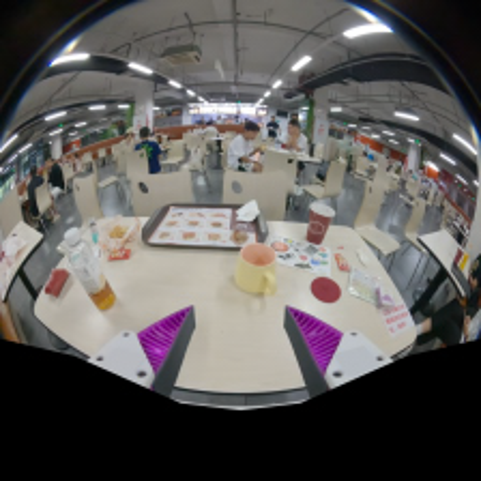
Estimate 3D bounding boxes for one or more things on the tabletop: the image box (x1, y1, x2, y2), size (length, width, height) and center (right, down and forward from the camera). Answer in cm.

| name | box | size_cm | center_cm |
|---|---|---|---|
| yellow mug | [234, 243, 277, 294] | [10.1, 9.5, 8.9] | [4.3, 7.2, 43.7] |

